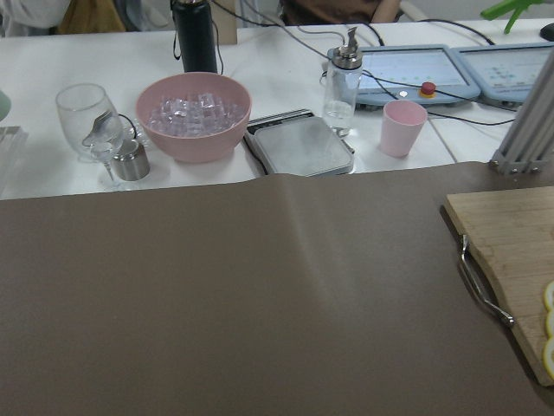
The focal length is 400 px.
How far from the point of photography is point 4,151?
29.92 inches

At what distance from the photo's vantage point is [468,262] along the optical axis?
46.9 centimetres

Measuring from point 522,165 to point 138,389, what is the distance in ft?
1.858

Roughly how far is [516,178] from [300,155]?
0.334 meters

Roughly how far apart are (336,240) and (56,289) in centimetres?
32.3

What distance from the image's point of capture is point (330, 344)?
404 millimetres

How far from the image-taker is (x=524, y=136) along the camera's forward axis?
53.7 cm

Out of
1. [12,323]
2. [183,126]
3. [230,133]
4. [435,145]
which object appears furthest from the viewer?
[435,145]

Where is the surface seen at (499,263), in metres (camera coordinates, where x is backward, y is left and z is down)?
(-0.453, -0.250, 0.060)

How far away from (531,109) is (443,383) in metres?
0.358

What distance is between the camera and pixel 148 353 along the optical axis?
0.394 metres

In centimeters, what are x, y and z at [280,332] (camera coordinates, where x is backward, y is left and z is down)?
(-41.2, -0.3, 12.5)

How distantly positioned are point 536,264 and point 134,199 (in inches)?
19.53

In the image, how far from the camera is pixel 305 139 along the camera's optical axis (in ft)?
2.448

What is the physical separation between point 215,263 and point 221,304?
0.055 metres

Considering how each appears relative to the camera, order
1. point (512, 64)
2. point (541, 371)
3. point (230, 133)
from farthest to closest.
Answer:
point (512, 64)
point (230, 133)
point (541, 371)

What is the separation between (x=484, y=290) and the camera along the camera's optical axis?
1.452ft

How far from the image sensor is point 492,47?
105.9 cm

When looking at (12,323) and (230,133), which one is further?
(230,133)

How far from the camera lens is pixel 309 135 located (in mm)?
756

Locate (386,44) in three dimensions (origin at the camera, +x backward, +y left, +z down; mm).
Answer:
(-1114, -301, -458)

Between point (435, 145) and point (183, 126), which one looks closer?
point (183, 126)

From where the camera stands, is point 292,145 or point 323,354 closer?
point 323,354
